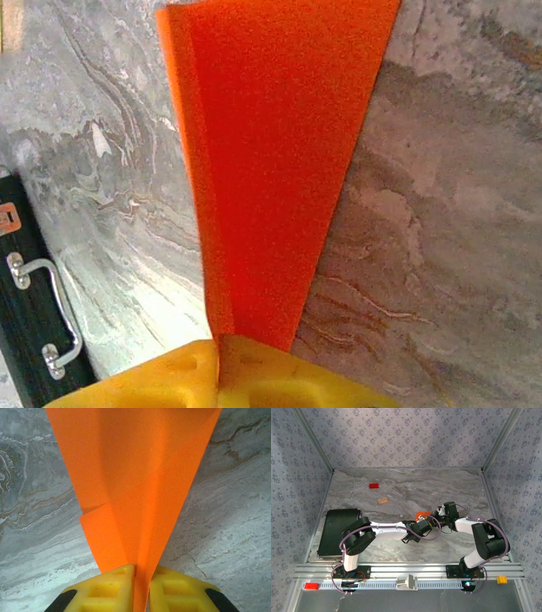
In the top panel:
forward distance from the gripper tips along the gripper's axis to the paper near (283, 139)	0.024 m
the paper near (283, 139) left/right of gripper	right
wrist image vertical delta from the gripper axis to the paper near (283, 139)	up: 0.039 m
